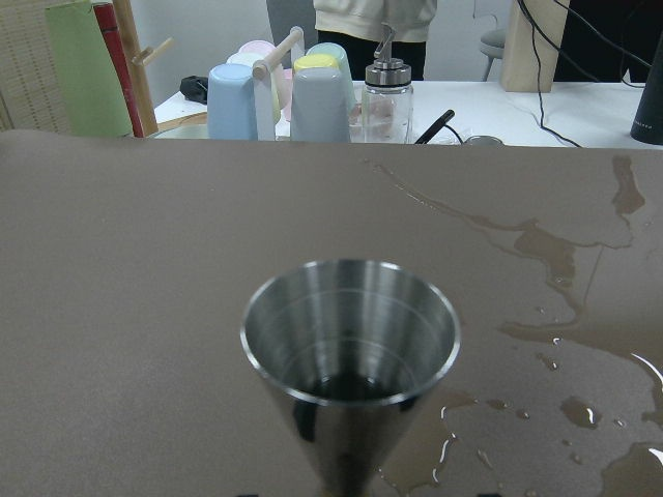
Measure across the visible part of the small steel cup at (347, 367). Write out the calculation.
True span ≈ 4.3 cm
Edge pixels: (250, 301), (413, 412)
Span in pixels = sqrt((413 - 250)^2 + (412 - 301)^2) = 197 px
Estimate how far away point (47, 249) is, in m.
0.347
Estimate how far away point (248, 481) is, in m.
0.197
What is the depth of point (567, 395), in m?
0.230
